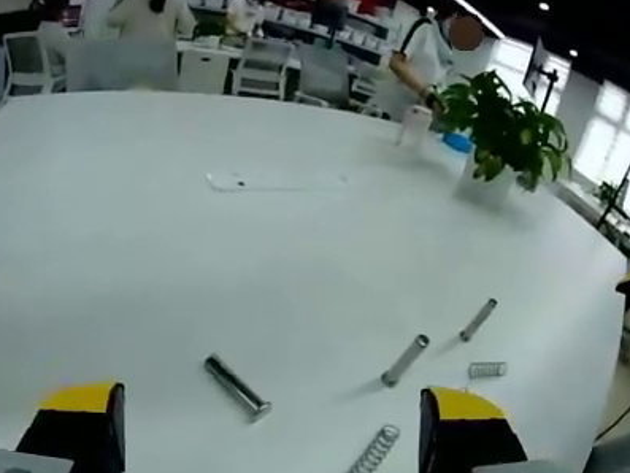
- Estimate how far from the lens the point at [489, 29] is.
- about 4.714 metres
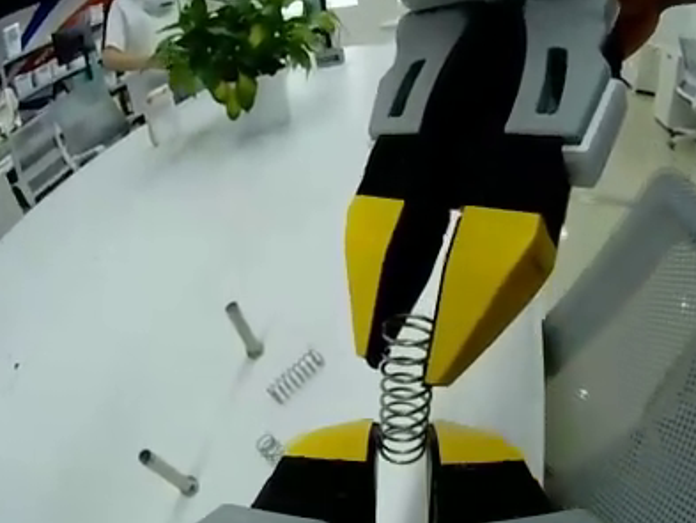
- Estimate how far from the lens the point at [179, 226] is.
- about 0.512 metres
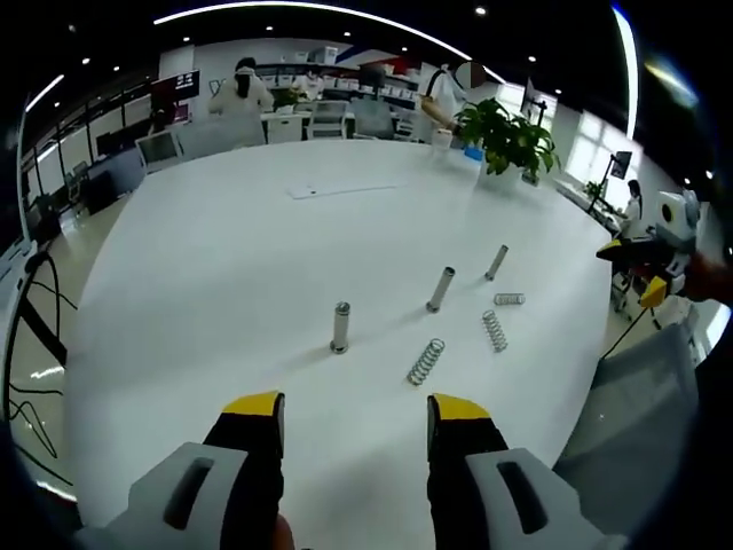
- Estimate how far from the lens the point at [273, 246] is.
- about 0.325 metres
